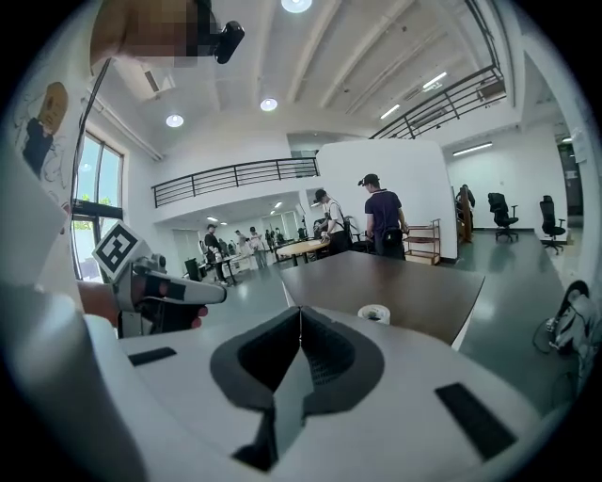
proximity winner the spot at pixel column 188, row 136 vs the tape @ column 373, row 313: tape @ column 373, row 313
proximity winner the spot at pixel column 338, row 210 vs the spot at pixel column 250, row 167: spot at pixel column 338, row 210
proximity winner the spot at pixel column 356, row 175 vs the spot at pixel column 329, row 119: spot at pixel column 356, row 175
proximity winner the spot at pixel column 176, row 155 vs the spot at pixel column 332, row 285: spot at pixel column 332, row 285
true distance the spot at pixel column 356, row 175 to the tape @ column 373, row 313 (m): 3.8
